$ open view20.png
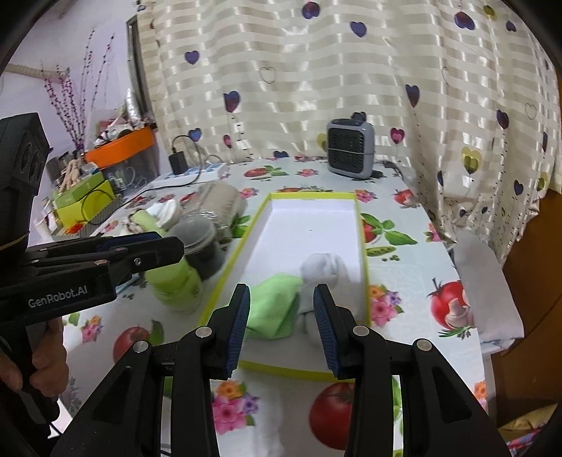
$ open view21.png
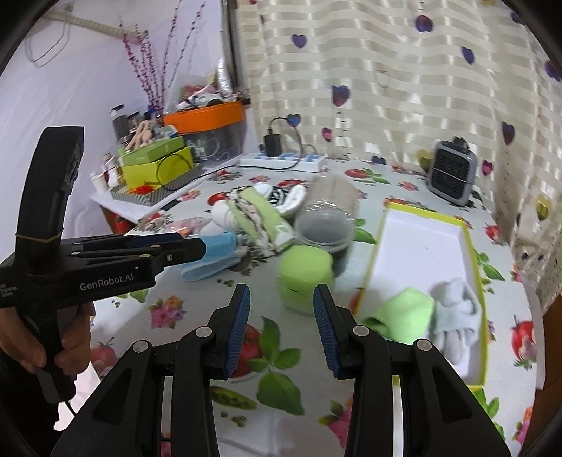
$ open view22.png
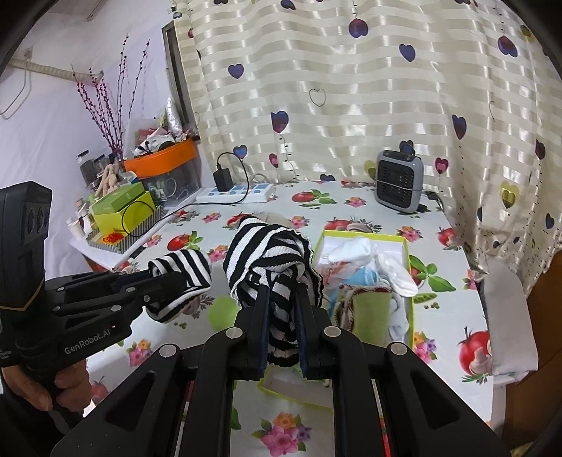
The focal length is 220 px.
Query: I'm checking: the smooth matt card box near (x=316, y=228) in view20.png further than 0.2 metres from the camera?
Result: yes
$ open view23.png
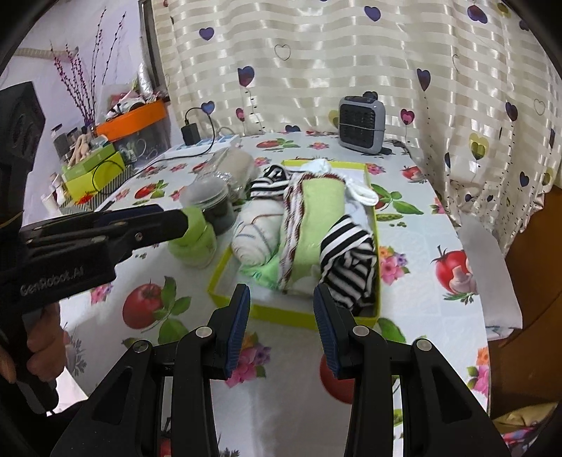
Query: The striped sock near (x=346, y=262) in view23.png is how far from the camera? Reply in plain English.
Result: From the lens, the striped sock near (x=346, y=262) in view23.png is about 0.167 metres away.
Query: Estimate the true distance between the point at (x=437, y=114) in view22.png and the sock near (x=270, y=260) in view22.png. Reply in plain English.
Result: A string stretched from the point at (x=437, y=114) in view22.png to the sock near (x=270, y=260) in view22.png would measure 0.604 metres.
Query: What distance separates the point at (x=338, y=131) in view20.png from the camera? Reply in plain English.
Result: The depth of the point at (x=338, y=131) in view20.png is 0.427 metres.
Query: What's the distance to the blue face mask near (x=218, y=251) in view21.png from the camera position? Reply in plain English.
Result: The depth of the blue face mask near (x=218, y=251) in view21.png is 0.285 metres.
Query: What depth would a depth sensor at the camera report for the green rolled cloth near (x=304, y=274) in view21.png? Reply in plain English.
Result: Measured from the camera, the green rolled cloth near (x=304, y=274) in view21.png is 0.195 metres away.
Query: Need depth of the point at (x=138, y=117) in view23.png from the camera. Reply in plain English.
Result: The camera's distance to the point at (x=138, y=117) in view23.png comes out to 0.525 metres.
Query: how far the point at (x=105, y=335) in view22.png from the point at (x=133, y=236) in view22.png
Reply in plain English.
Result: Between the point at (x=105, y=335) in view22.png and the point at (x=133, y=236) in view22.png, the distance is 0.588 metres.
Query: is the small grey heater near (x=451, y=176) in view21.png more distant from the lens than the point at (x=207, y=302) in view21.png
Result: yes
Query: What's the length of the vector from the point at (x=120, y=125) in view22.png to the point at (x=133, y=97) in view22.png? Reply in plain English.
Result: Between the point at (x=120, y=125) in view22.png and the point at (x=133, y=97) in view22.png, the distance is 0.142 metres.
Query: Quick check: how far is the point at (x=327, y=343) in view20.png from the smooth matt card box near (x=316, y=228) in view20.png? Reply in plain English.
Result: The Euclidean distance from the point at (x=327, y=343) in view20.png to the smooth matt card box near (x=316, y=228) in view20.png measures 0.253 metres.
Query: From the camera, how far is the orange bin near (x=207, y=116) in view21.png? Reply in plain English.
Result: The orange bin near (x=207, y=116) in view21.png appears at a camera distance of 0.572 metres.
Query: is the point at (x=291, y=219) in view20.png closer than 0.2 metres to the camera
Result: no
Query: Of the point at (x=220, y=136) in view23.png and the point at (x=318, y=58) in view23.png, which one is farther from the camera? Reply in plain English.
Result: Depth comparison of the point at (x=318, y=58) in view23.png and the point at (x=220, y=136) in view23.png: the farther is the point at (x=220, y=136) in view23.png.
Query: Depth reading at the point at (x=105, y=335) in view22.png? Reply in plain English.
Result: Seen from the camera, the point at (x=105, y=335) in view22.png lies at a depth of 0.080 metres.
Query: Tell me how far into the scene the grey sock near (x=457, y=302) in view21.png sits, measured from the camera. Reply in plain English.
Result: The distance from the camera to the grey sock near (x=457, y=302) in view21.png is 0.146 metres.
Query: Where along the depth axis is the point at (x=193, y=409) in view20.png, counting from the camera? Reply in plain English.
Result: The depth at the point at (x=193, y=409) in view20.png is 0.041 metres.
